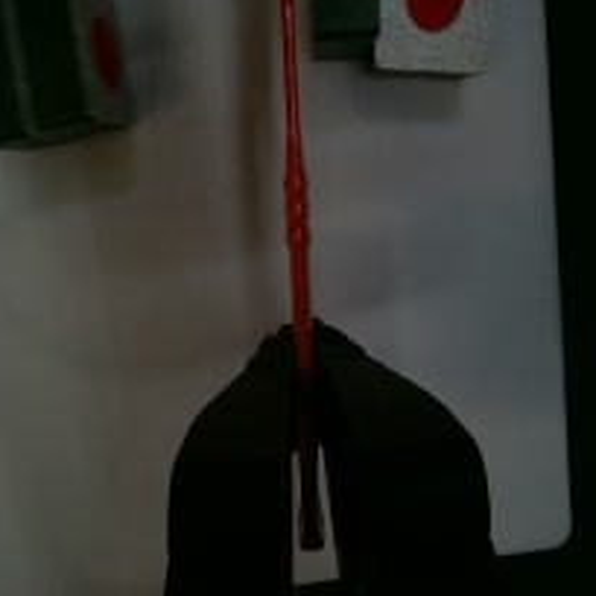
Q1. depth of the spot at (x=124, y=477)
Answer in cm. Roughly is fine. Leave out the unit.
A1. 19

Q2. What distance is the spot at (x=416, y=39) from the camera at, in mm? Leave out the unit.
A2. 138

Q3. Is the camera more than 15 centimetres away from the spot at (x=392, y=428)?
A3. No.

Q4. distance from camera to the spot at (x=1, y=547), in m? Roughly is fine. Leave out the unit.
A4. 0.19

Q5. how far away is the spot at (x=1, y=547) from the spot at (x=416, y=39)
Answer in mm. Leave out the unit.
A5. 222

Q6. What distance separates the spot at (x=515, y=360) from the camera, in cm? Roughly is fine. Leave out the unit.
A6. 17

